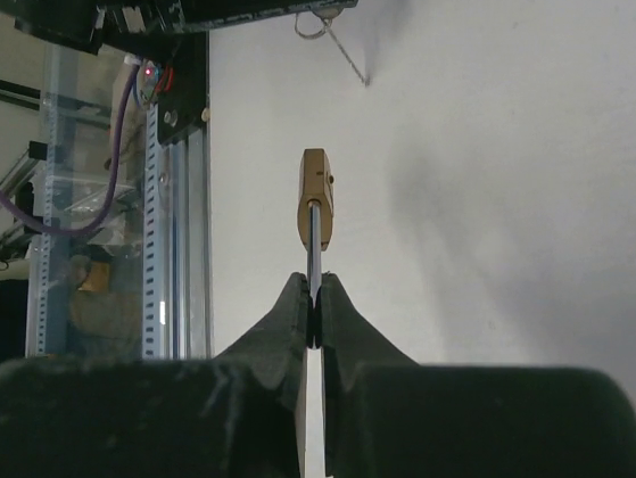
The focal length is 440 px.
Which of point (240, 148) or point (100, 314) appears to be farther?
point (100, 314)

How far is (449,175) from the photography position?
0.200 m

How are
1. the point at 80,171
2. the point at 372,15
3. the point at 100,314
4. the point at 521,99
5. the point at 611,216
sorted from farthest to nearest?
the point at 80,171 > the point at 100,314 > the point at 372,15 > the point at 521,99 > the point at 611,216

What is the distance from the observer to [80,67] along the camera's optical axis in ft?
2.432

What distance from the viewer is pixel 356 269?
9.27 inches

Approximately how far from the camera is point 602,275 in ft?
0.509

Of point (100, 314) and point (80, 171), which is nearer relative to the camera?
point (100, 314)

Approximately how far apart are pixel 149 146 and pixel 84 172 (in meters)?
0.347

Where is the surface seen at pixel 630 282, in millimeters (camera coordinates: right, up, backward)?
(107, -15, -149)

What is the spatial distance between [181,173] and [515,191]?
292 millimetres

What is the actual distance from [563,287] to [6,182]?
972mm

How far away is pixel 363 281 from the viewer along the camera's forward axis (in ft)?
0.760

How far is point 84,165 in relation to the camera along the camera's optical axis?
71.7 centimetres

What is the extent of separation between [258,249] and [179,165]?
146 mm

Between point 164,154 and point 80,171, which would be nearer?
point 164,154

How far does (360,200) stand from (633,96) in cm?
12.6

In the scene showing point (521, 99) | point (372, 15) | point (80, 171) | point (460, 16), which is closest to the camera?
point (521, 99)

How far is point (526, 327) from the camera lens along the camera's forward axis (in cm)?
17.2

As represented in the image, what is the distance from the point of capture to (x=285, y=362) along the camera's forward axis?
0.076 metres

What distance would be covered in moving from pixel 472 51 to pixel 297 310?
154 mm

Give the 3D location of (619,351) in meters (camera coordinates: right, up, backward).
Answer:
(0.103, -0.038, -0.150)

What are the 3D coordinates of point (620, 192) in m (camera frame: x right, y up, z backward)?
(0.106, 0.016, -0.153)

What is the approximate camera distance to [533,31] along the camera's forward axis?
0.178 m
